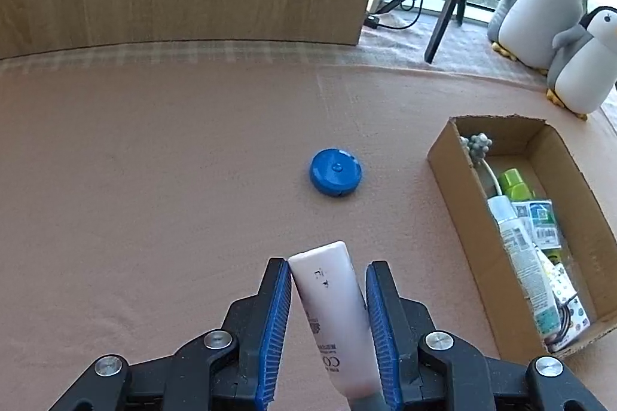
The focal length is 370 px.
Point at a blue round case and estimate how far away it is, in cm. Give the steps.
Location: (336, 172)
Edges: (309, 164), (360, 181)
Span in the image = sqrt((360 - 309)^2 + (181 - 164)^2) = 54 px
Physical span ≈ 5.2 cm
Distance = focal length * physical span / span in the image = 370 * 5.2 / 54 = 35.6 cm
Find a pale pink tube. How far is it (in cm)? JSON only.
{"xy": [332, 303], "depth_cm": 11.7}
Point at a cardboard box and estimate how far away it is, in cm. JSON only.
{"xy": [601, 244], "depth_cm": 33.3}
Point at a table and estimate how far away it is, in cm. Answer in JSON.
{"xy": [99, 196], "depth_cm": 29.4}
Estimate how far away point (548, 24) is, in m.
0.54
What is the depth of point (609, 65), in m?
0.47
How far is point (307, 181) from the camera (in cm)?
35.5
